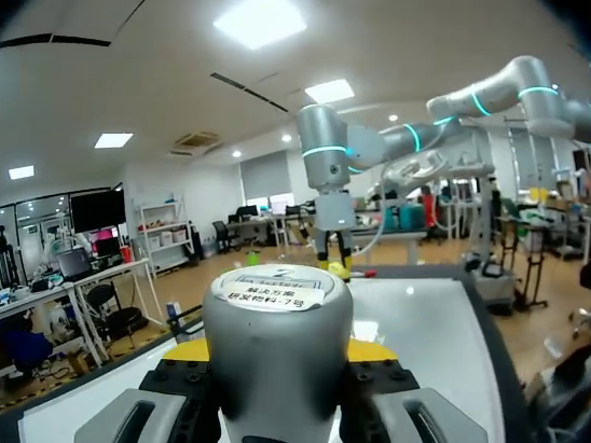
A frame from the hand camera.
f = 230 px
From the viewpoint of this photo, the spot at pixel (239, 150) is 5.18 meters away.
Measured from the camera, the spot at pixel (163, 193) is 4.53 meters away.
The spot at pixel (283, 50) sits 1.90 meters from the camera.
